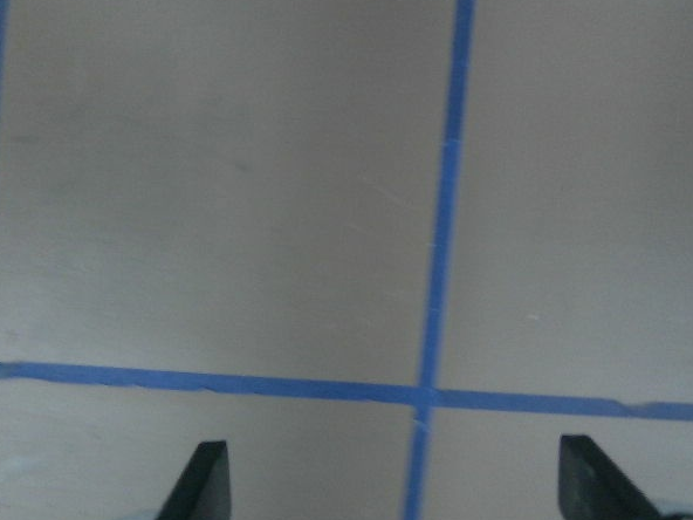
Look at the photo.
> How much distance separates the camera from the surface at [327, 389]? Give it in mm.
I'd estimate 290 millimetres.
> Please compute the straight-line distance between the surface at [45, 109] and the surface at [327, 389]. Give it in mm.
205 millimetres or so.
> Next, the distance between the surface at [50, 398] and the surface at [309, 5]. Give it in mm.
Somewhere around 244 millimetres.
> What's the depth to the surface at [191, 511]? Give it in mm.
Roughly 113 millimetres from the viewpoint.
> Is the surface at [50, 398] less than 100 millimetres away from where the picture was taken? (Y/N)
N
> Camera-to-surface at [568, 474] range? Give it in mm.
Its depth is about 140 millimetres.
